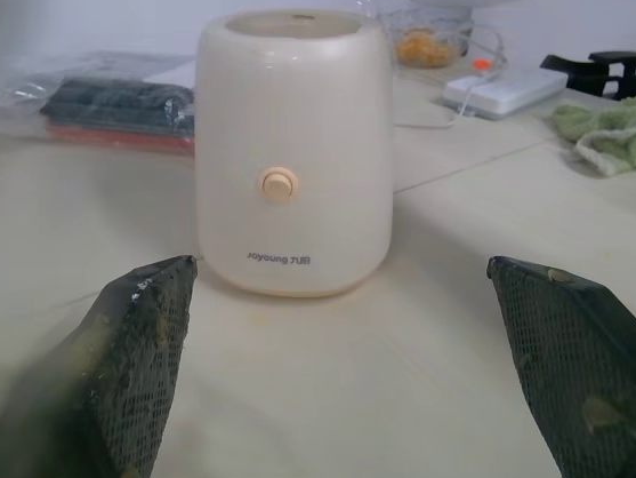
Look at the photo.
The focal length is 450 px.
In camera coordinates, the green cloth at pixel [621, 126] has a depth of 448 millimetres.
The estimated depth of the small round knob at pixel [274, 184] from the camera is 242 millimetres.
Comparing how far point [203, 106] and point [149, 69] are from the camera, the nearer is point [203, 106].
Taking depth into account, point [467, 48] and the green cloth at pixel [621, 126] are 389 millimetres apart.
